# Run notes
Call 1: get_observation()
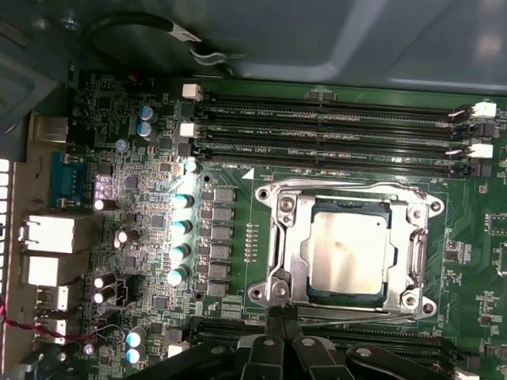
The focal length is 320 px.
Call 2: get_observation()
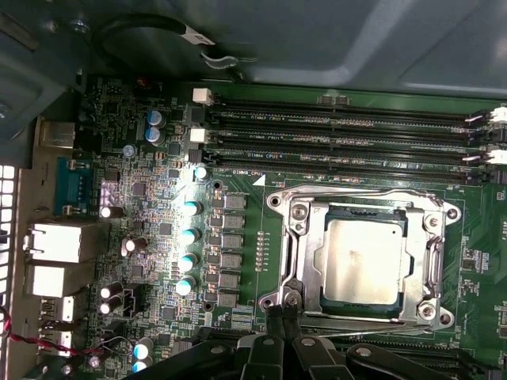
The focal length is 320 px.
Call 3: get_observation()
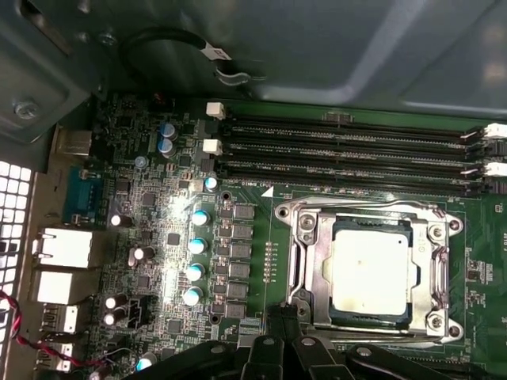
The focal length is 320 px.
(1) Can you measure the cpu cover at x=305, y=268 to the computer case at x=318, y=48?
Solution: 107 mm
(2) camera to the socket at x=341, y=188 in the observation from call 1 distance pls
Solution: 171 mm
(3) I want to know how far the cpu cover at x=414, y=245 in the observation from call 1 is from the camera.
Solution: 166 mm
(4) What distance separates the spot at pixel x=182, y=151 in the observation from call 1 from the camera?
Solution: 159 mm
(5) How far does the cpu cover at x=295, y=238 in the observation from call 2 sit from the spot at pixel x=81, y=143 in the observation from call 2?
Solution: 119 mm
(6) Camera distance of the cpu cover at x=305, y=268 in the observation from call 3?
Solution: 165 mm
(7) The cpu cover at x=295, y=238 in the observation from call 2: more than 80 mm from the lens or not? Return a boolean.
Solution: True
